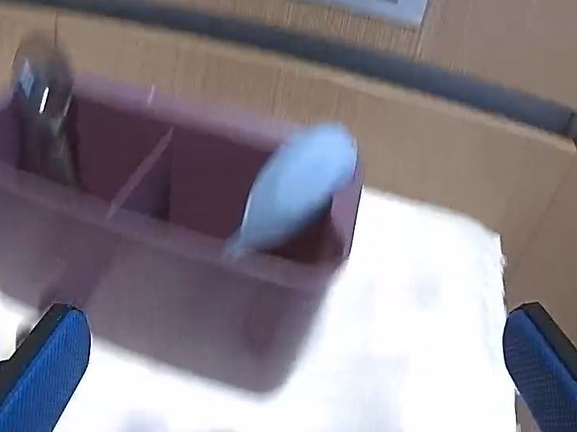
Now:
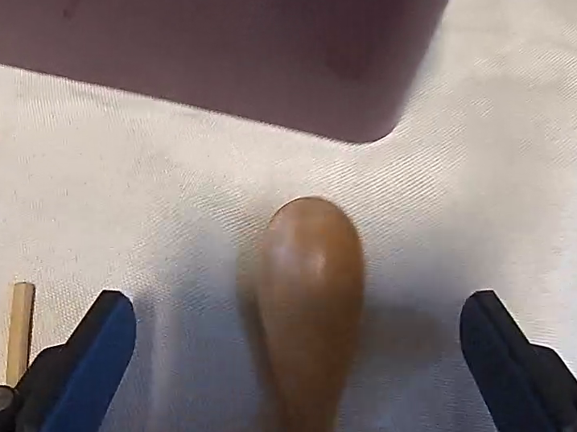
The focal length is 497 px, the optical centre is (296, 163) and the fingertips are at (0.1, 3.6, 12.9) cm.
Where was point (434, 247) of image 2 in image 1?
out of view
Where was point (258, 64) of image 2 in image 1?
[197, 346]
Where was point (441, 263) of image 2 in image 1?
out of view
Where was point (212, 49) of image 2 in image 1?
[168, 334]
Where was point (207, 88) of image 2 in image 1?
[162, 350]
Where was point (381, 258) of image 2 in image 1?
out of view
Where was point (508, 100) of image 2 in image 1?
[366, 372]
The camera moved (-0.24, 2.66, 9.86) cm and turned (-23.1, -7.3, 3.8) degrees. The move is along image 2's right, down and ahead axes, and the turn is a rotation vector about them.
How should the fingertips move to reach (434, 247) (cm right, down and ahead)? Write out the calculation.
Same point in image 1: out of view, so can't triangulate
Depth by eye ≈ 14.0 cm
Right of the camera ≈ 4.0 cm
Down from the camera ≈ 2.5 cm
Offset = (right, down, depth) − fingertips = (4.0, 2.5, 14.0) − (0.1, 3.6, 12.9) = (3.9, -1.1, 1.1) cm
Between the fingers? maybe
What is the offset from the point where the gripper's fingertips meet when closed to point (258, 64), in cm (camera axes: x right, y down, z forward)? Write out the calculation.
Same point in image 1: (197, 346)
Lens distortion: too large to triangulate
Depth by eye ≈ 13.9 cm
Right of the camera = (x − centre x) × depth / focal length = (258 − 296) × 13.9 / 497 = -1.1 cm
Down from the camera = (y − centre y) × depth / focal length = (64 − 163) × 13.9 / 497 = -2.8 cm
Offset = (right, down, depth) − fingertips = (-1.1, -2.8, 13.9) − (0.1, 3.6, 12.9) = (-1.2, -6.4, 1.0) cm
Between the fingers? no
